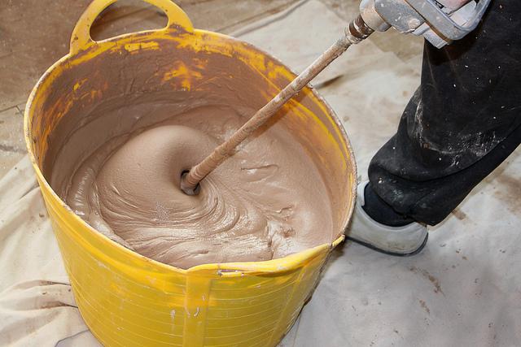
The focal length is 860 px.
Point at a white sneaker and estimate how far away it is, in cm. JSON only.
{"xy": [384, 232], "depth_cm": 147.2}
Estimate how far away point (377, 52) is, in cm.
184.7
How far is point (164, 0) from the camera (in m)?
1.284
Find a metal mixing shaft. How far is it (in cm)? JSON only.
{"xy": [273, 105], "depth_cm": 119.8}
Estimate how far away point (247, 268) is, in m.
1.045
